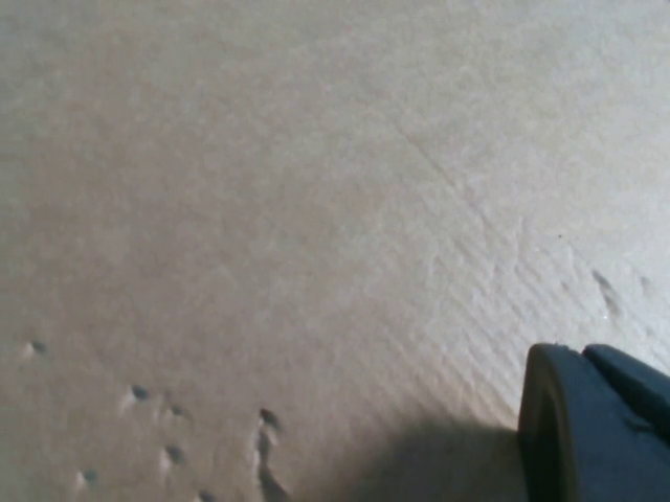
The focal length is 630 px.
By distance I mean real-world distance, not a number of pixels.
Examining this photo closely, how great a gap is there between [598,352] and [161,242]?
77 millimetres

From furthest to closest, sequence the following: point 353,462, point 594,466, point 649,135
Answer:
1. point 649,135
2. point 353,462
3. point 594,466

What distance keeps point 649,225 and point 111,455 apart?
137 mm

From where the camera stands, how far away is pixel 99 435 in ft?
0.30

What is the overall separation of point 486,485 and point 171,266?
6.4 cm

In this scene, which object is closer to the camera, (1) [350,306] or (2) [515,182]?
(1) [350,306]

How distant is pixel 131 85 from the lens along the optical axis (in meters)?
0.12

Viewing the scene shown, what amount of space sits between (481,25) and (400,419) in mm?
123

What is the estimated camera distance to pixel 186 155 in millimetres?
121

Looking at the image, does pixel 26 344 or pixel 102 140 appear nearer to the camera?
pixel 26 344

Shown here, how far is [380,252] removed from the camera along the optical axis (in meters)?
0.12

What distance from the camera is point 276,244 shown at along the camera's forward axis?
0.12 m

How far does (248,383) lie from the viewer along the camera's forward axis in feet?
0.33

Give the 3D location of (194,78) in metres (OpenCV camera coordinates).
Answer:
(-0.028, -0.037, 0.132)

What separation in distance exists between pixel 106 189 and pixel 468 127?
0.288ft

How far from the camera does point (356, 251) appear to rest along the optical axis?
12.3 centimetres

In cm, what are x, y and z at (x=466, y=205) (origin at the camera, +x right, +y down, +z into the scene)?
(3.1, -1.2, 14.1)

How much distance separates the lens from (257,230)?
11.7cm

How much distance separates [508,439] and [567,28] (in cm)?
13.9

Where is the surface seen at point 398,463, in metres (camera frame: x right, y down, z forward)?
(0.011, 0.033, 0.103)

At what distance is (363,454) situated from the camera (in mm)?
102

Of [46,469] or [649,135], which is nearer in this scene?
[46,469]

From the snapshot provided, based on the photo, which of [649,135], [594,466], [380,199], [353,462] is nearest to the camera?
[594,466]
